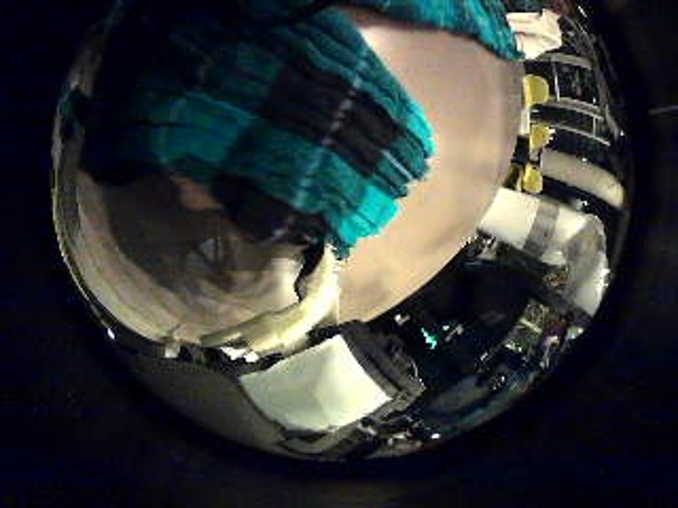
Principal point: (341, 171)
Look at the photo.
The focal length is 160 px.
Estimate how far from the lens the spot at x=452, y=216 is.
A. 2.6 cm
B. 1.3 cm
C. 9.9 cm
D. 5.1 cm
C.

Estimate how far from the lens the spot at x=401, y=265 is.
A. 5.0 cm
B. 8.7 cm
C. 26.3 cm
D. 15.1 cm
B.

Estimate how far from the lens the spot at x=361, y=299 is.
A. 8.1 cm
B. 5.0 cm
A.

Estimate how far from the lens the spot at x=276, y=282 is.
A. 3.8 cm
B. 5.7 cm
B.

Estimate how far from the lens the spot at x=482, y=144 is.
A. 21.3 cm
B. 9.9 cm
B.

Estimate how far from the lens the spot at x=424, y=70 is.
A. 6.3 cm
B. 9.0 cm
A.

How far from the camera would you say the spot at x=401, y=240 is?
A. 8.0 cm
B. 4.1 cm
A.

